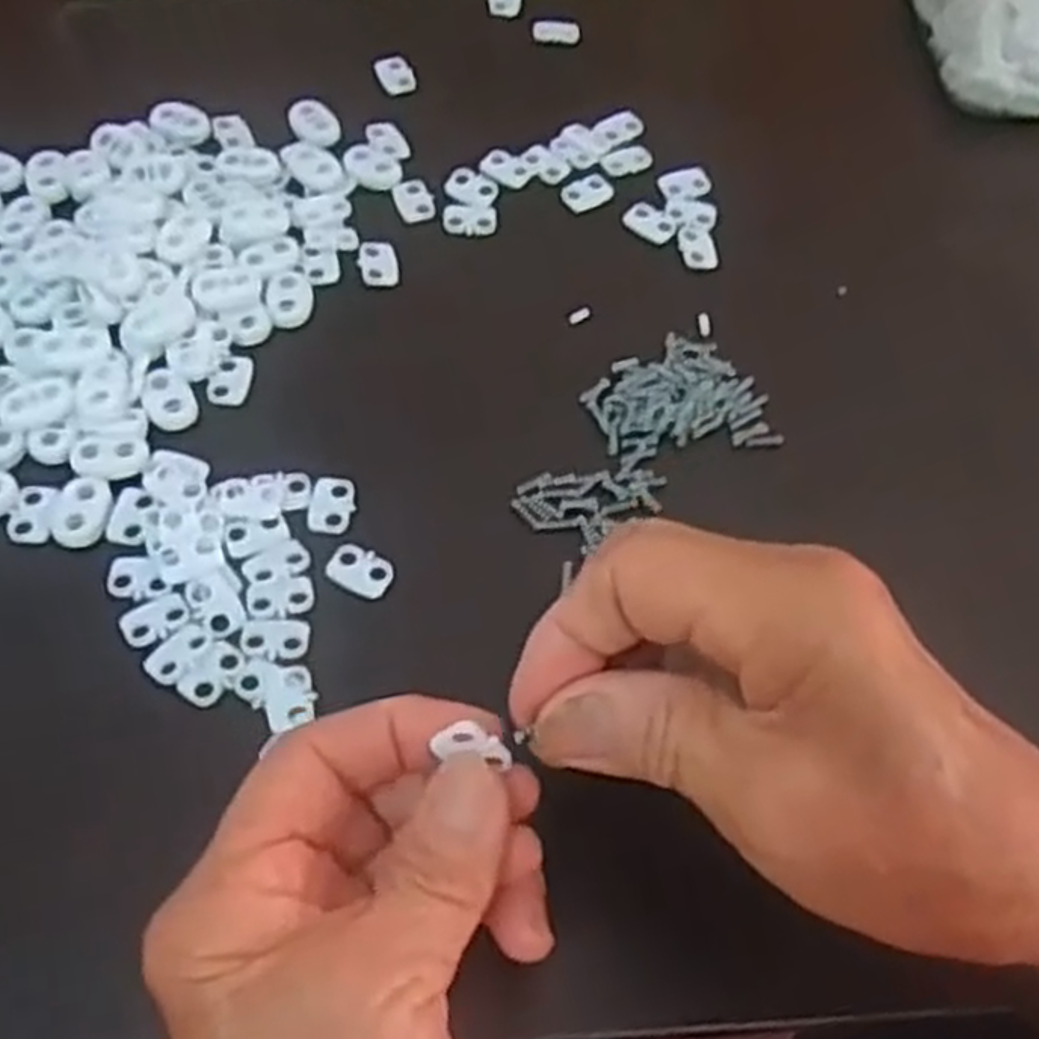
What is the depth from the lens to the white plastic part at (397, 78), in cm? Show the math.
Edge pixels: (390, 56), (401, 96)
Actual size across the line of sight ≈ 1.6 cm
Size in the image = √((401 - 390)² + (96 - 56)²) = 41 px
Focal length ≈ 1140 px
Distance from the camera = focal length · actual size / size in the image = 1140 · 1.6 / 41 = 44.5 cm
